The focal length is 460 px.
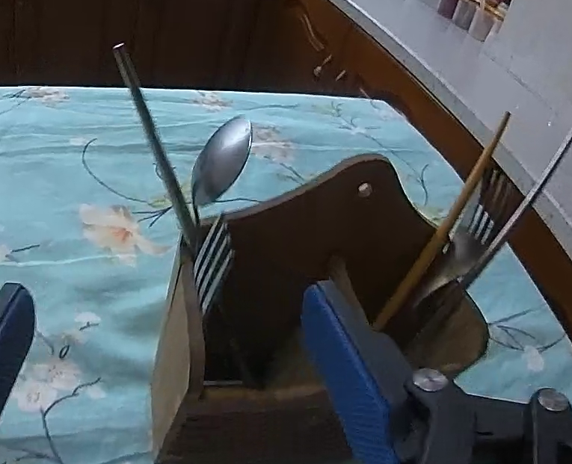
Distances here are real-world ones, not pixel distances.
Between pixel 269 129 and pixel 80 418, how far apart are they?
376mm

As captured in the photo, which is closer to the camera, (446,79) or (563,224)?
(563,224)

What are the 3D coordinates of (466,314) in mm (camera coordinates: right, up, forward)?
(103, -48, 251)

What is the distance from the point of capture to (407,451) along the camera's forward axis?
0.252ft

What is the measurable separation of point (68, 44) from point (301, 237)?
4.044ft

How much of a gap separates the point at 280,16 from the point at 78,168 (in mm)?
965

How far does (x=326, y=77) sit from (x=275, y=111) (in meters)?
0.49

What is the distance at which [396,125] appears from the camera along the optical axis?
642 mm

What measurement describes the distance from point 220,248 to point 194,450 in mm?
141

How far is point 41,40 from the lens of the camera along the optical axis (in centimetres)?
111.8

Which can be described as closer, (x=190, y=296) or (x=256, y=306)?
(x=190, y=296)

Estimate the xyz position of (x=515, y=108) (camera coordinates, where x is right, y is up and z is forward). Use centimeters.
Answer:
(40.3, 18.6, 72.6)

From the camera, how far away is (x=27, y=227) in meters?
0.34

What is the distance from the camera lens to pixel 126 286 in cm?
34.3

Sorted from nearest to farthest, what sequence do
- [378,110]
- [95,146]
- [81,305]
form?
[81,305] → [95,146] → [378,110]

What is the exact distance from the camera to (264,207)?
0.695 ft

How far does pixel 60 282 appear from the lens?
1.065 ft

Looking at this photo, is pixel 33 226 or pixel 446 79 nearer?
pixel 33 226

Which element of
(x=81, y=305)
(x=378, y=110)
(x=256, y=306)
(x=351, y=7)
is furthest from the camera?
(x=351, y=7)

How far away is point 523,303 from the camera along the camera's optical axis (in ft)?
1.46

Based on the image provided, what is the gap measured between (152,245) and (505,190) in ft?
1.45

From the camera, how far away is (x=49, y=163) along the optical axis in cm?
39.7

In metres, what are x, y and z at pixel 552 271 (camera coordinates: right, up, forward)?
(0.324, -0.058, 0.505)
